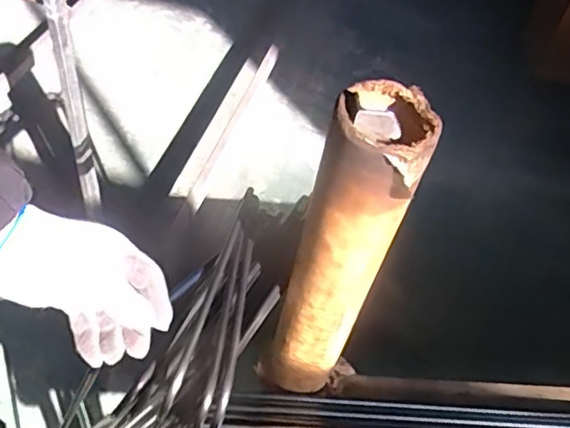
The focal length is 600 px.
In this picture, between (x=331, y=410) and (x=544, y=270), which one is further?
(x=544, y=270)

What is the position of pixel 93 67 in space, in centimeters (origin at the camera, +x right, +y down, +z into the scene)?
(-84.9, -65.1, 260.8)

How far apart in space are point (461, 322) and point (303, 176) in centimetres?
70.4

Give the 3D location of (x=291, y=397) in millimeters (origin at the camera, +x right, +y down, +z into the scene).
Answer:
(9, 247, 805)

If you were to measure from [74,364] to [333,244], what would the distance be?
1.064 m

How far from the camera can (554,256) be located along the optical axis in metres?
1.862

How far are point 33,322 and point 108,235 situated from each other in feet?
3.504

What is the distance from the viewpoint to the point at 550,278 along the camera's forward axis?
1.873m

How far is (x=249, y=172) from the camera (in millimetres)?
1969

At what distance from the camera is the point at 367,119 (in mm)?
473

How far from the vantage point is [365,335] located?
1.786 m

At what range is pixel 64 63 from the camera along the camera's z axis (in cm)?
114.7

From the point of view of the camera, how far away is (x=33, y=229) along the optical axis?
0.458 metres

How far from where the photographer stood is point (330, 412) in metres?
0.799

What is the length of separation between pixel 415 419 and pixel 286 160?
127.8 cm

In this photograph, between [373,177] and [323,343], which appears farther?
[323,343]

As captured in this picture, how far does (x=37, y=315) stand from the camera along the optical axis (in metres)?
1.421

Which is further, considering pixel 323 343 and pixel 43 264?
pixel 323 343

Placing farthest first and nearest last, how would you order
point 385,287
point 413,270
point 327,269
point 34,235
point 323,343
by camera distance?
point 413,270 → point 385,287 → point 323,343 → point 327,269 → point 34,235

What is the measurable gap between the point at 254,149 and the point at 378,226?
1.505 metres

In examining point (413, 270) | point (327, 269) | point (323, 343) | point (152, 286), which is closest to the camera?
point (152, 286)

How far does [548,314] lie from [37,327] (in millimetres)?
1485

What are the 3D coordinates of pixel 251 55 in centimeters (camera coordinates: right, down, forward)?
(-14.2, -67.2, 252.8)
